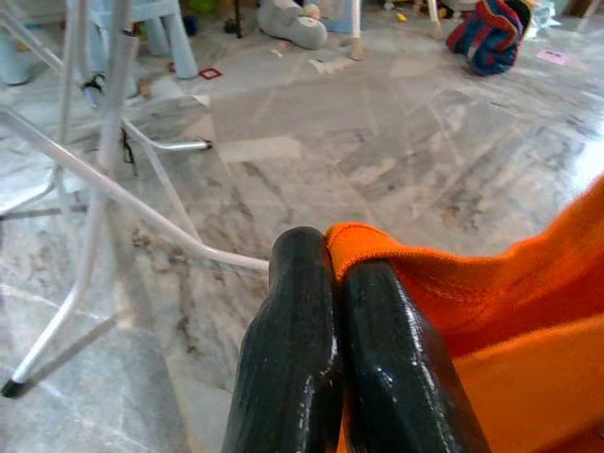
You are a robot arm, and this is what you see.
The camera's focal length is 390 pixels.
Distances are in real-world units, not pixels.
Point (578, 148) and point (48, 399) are 65.8 inches apart.
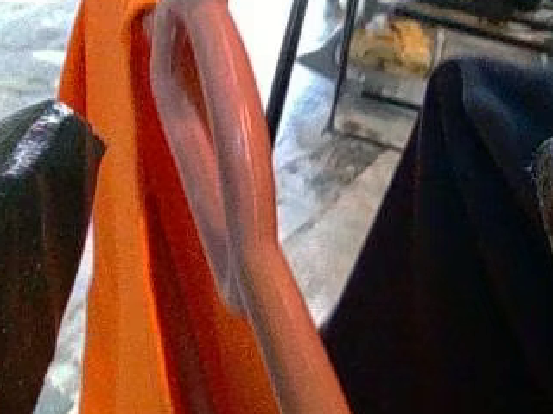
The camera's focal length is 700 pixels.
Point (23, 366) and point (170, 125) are 3.0 inches apart.
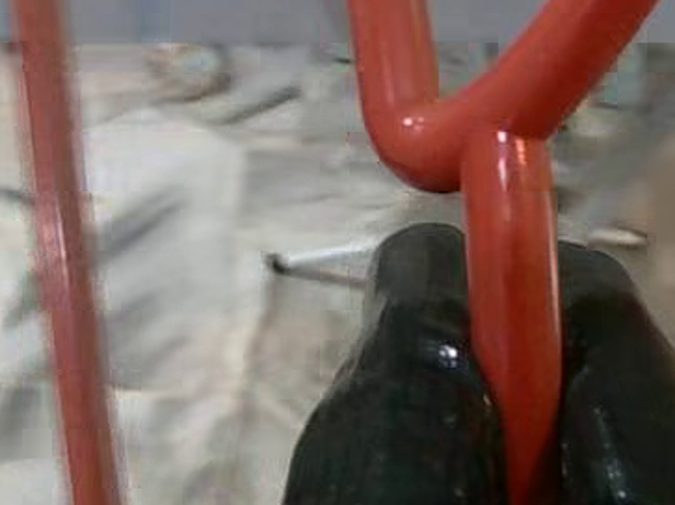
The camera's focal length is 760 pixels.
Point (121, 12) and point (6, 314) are 39.9 inches apart.
